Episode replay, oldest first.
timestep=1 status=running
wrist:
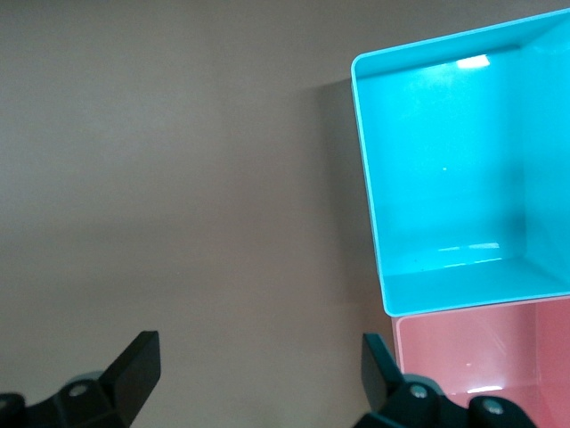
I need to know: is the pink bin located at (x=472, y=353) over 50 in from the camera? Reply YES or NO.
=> NO
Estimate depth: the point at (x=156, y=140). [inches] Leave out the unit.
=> 20.1
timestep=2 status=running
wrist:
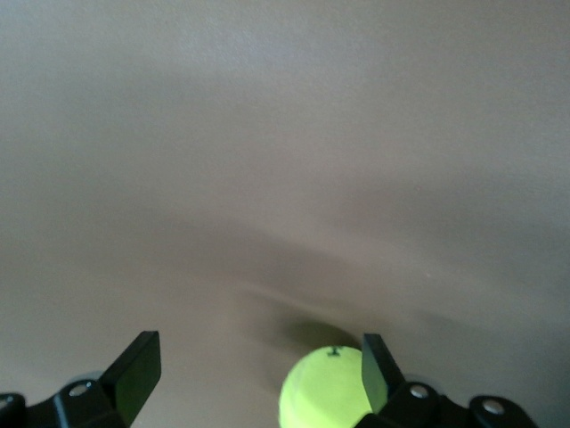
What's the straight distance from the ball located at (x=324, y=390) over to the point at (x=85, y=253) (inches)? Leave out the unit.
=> 7.5
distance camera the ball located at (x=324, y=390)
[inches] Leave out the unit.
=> 6.4
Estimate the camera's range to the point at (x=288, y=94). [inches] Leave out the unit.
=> 7.2
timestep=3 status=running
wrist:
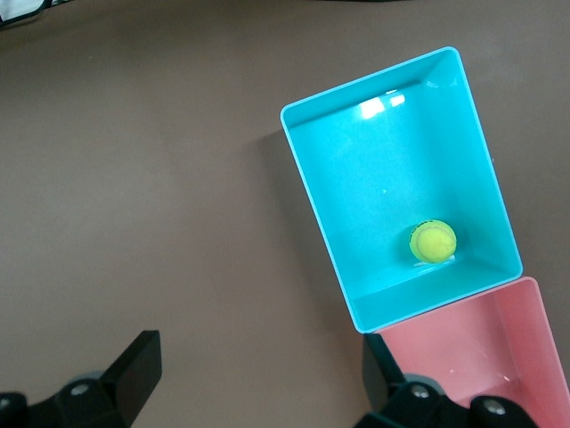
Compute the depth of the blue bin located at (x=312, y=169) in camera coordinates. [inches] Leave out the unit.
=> 21.4
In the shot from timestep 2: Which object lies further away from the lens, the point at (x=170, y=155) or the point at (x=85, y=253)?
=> point at (x=85, y=253)
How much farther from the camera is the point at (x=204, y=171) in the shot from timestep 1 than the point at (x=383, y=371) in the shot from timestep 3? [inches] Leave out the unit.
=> 15.7
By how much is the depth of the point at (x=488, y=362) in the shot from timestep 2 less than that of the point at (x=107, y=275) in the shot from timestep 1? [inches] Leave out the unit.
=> 15.0
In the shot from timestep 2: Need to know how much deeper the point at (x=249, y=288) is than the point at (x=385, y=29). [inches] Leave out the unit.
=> 2.1
